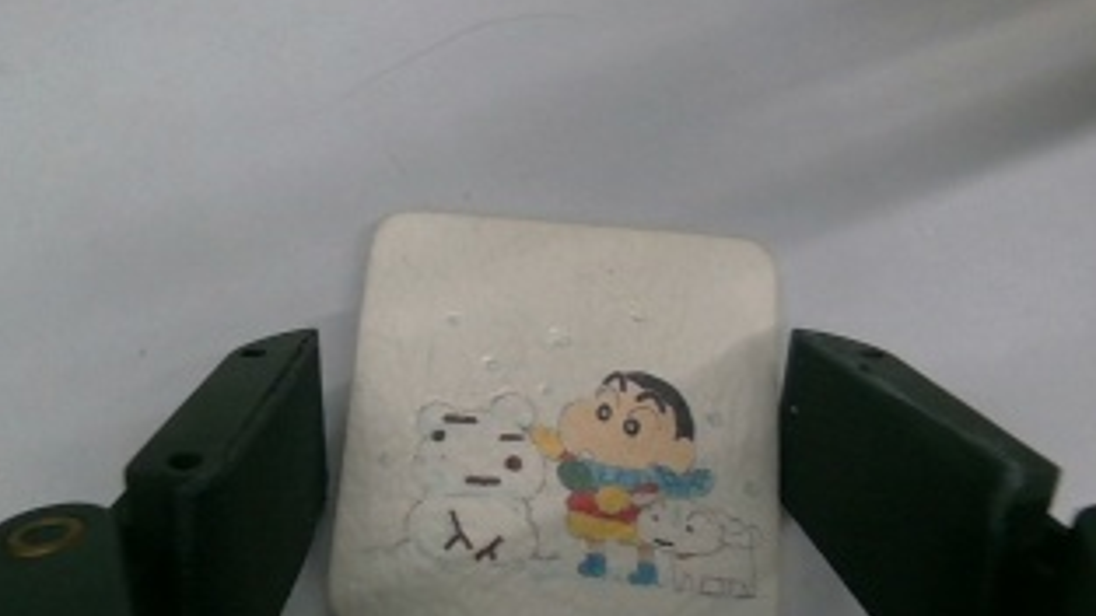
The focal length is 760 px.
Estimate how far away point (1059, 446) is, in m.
0.110
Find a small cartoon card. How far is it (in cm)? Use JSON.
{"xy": [558, 477], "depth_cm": 8.6}
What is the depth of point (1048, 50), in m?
0.119
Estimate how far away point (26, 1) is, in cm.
11.8
